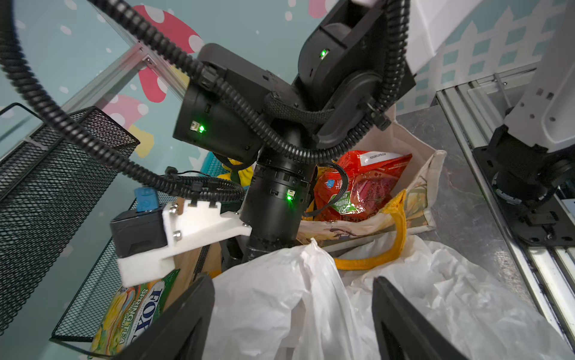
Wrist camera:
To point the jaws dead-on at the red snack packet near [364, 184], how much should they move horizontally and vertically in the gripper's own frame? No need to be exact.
right by 13 cm; down by 8 cm
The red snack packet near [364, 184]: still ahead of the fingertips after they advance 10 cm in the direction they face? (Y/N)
Y
